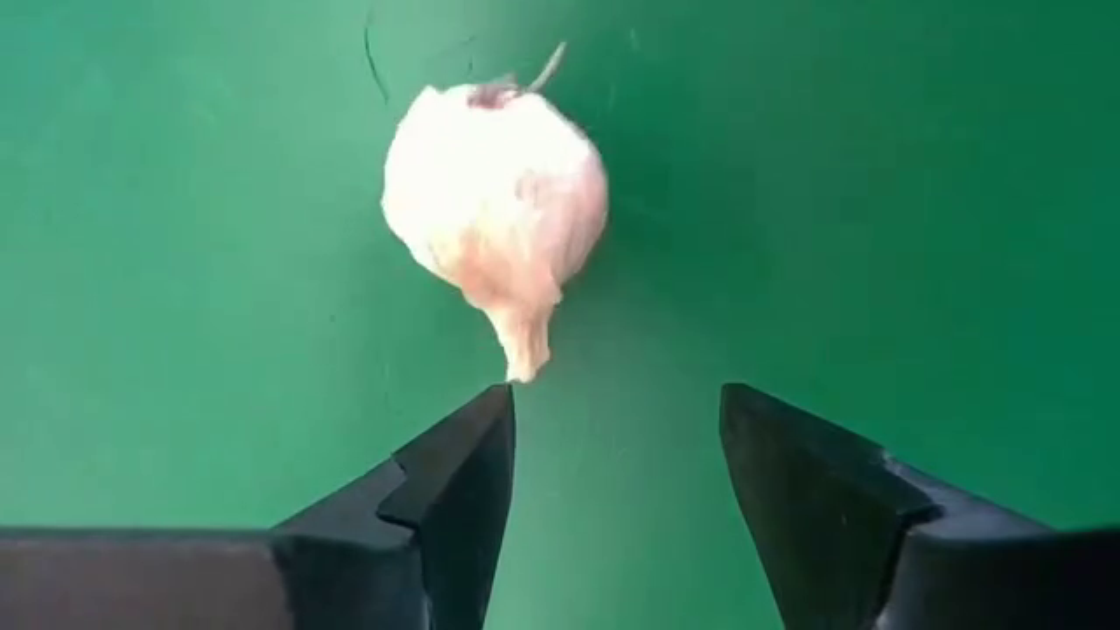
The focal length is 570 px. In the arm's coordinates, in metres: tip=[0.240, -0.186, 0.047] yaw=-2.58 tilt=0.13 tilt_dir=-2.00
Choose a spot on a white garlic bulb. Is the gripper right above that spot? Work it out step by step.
White garlic bulb: at (496, 193)
Spot straight below the gripper: (580, 334)
Error right in the image ≈ -0.022 m
Error up in the image ≈ 0.042 m
Image right, in the arm's axes = (cos(yaw), sin(yaw)) = (cos(-2.58), sin(-2.58)) = (-0.846, -0.533)
Image up, in the arm's axes = (-sin(yaw), cos(yaw)) = (0.533, -0.846)
Move = error right × image right + error up × image up = -0.022 × (-0.846, -0.533) + 0.042 × (0.533, -0.846) = (0.041, -0.024) m
New position = tip + move = (0.240, -0.186) + (0.041, -0.024) = (0.281, -0.210) m
Length of the move = √(0.041² + (-0.024)²) = 0.048 m
Lined up (within 0.02 m)? 0.048 ≥ 0.02, so no
